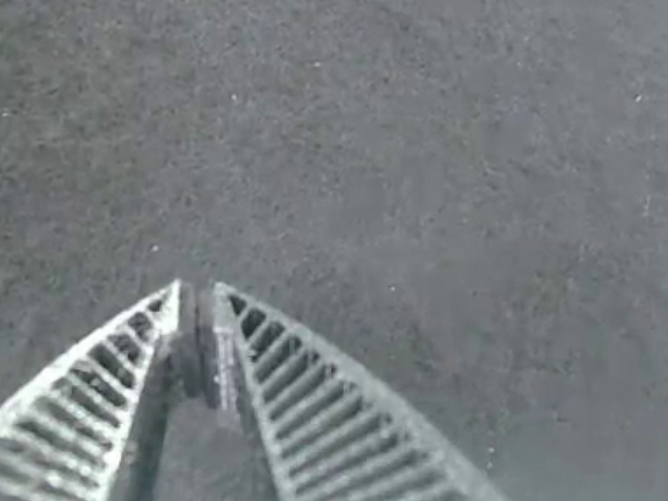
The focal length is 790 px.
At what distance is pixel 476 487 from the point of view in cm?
9.5

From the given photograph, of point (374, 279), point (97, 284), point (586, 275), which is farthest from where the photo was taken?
point (586, 275)

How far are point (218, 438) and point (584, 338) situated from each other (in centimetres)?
9.5

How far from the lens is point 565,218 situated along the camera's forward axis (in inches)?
8.34

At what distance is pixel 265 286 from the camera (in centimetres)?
17.9

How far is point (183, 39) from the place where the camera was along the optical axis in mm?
186

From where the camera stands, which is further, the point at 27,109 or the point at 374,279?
the point at 374,279

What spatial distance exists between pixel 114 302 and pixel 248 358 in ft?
0.203

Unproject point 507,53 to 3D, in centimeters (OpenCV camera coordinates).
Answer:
(4.7, -5.3, 21.8)

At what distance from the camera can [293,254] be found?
0.183 meters

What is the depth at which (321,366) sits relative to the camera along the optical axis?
11.1cm

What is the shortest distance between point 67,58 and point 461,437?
0.124 meters

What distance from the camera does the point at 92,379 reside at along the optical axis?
0.360 ft

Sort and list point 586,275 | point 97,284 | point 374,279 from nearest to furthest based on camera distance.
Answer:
point 97,284
point 374,279
point 586,275

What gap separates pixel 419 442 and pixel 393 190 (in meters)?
0.105

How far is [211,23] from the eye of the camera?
0.621 feet

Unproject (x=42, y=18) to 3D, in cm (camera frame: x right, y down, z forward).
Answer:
(-6.6, -5.3, 17.4)

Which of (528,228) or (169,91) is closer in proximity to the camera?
(169,91)

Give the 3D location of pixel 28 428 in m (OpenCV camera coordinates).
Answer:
(-0.039, 0.023, 0.100)

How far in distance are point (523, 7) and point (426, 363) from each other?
0.342 feet

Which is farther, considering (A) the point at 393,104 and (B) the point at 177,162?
(A) the point at 393,104

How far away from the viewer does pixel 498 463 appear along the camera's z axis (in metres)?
0.190

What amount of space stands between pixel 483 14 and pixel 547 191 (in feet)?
0.168
